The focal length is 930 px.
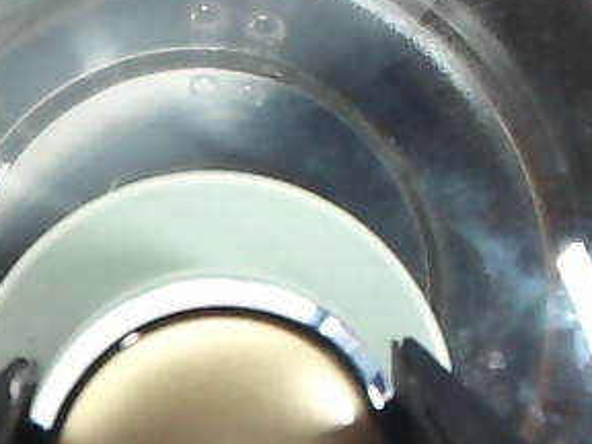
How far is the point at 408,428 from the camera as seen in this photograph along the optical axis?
4.33 inches

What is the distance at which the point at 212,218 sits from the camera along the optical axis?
0.403 feet

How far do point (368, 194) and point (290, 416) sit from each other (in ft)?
0.566

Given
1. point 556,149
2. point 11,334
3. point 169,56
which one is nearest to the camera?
point 11,334

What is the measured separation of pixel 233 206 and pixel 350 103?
0.484 ft

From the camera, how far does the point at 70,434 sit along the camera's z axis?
0.104 m

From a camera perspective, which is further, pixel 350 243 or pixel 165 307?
pixel 350 243

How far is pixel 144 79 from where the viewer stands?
261 millimetres

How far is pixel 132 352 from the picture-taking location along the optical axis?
0.105m

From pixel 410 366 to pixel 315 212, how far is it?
0.085 feet

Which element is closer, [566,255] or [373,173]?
[566,255]

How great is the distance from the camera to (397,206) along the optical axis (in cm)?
27.4

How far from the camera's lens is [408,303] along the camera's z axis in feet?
0.481

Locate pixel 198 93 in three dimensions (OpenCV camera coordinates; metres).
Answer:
(-0.028, -0.037, 0.265)

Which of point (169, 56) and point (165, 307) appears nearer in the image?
point (165, 307)

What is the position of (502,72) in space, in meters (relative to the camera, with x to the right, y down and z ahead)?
(0.051, -0.037, 0.234)

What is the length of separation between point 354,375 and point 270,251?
22 mm

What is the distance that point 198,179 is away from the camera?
0.126 m

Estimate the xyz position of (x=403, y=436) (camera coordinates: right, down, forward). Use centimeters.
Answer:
(1.2, 2.4, 11.1)

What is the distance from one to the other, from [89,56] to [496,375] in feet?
0.455

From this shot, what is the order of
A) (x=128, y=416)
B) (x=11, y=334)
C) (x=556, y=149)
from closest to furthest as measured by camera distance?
(x=128, y=416) < (x=11, y=334) < (x=556, y=149)

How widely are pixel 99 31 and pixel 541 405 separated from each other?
14.8 centimetres

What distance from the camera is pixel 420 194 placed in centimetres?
27.1
